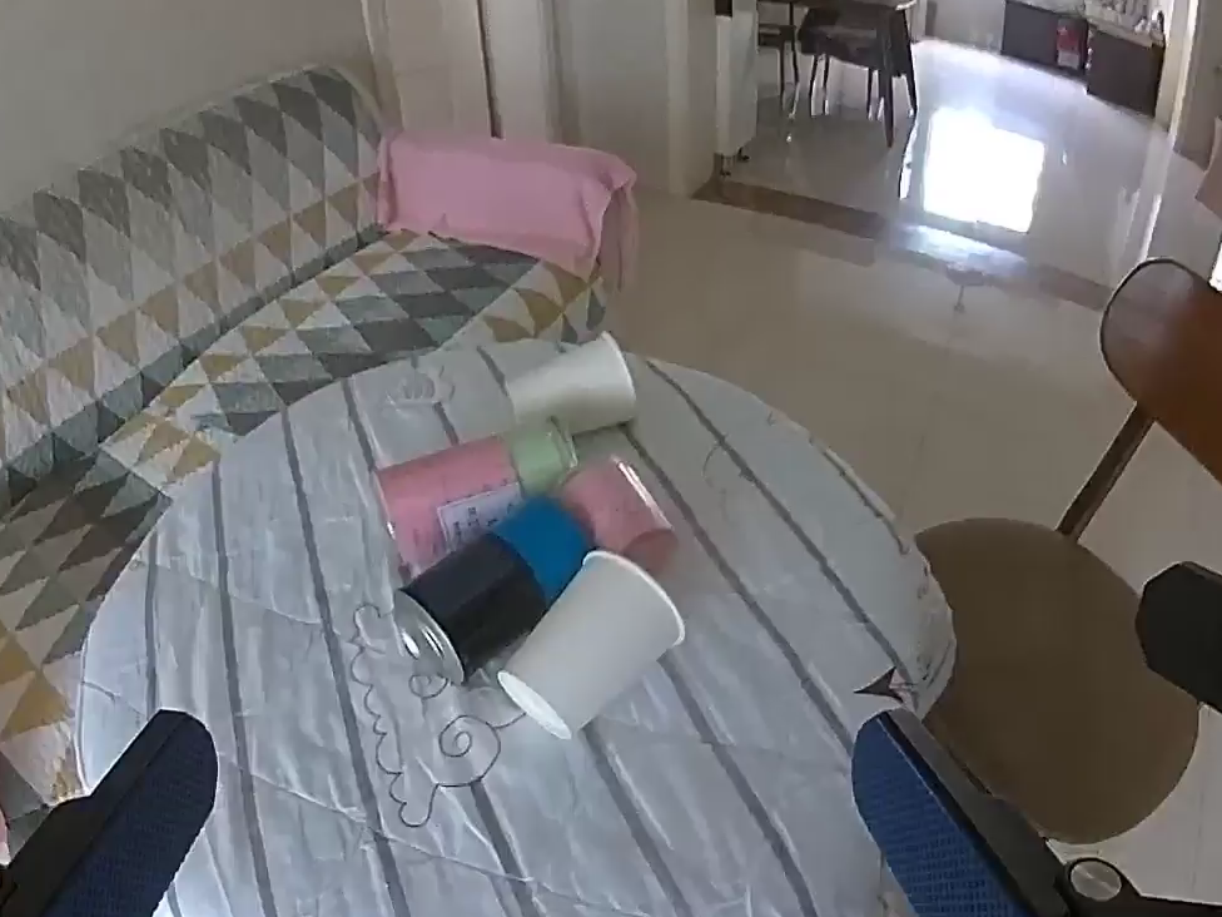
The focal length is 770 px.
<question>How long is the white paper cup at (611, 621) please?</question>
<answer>9.8 cm</answer>
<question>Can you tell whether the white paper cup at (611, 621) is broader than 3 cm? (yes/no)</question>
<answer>yes</answer>
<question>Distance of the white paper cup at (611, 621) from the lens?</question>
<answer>39.8 cm</answer>
